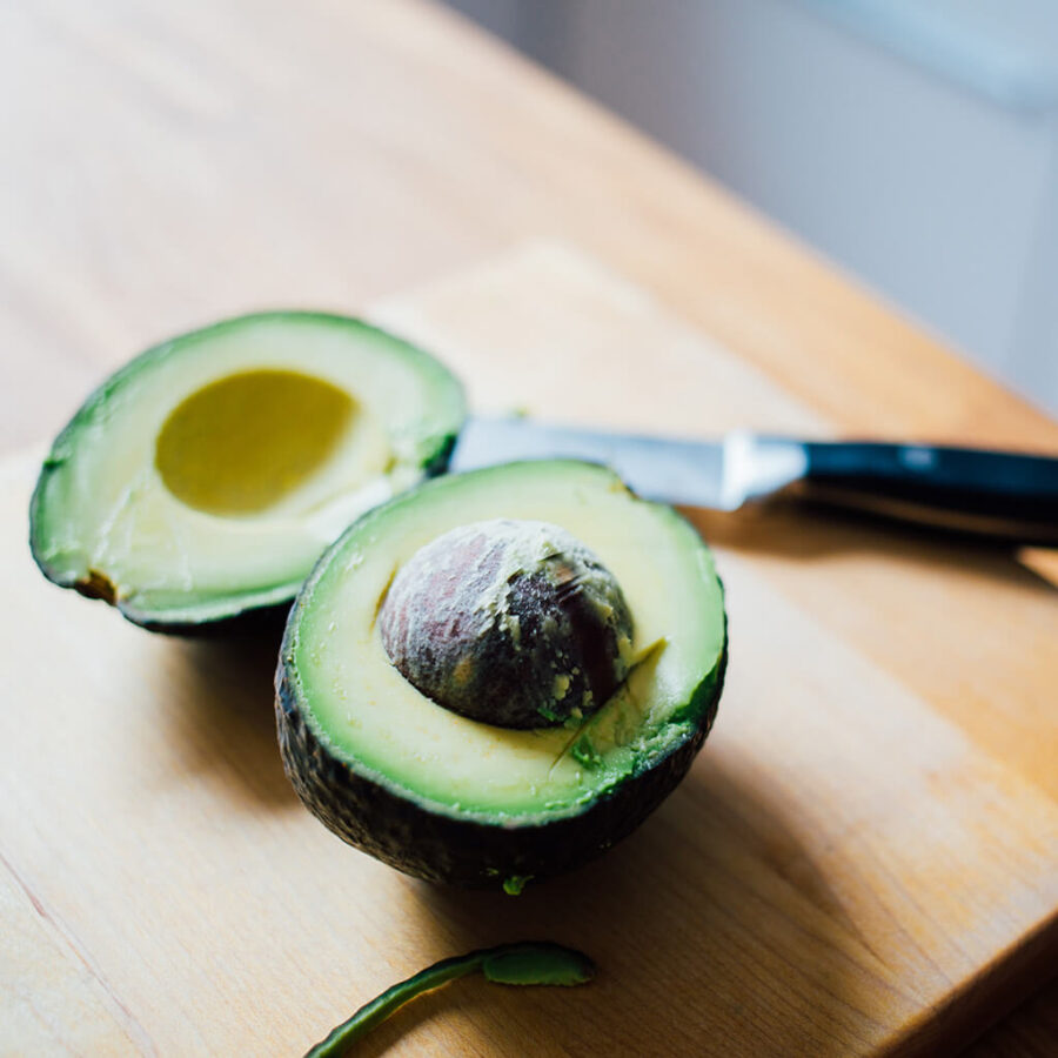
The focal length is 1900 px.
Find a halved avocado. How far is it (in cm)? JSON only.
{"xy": [499, 764], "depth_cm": 29.4}
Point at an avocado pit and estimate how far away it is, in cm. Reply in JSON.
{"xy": [508, 624], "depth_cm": 30.3}
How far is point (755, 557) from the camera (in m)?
0.392
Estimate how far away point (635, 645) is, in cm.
31.0
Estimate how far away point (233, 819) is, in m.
0.330
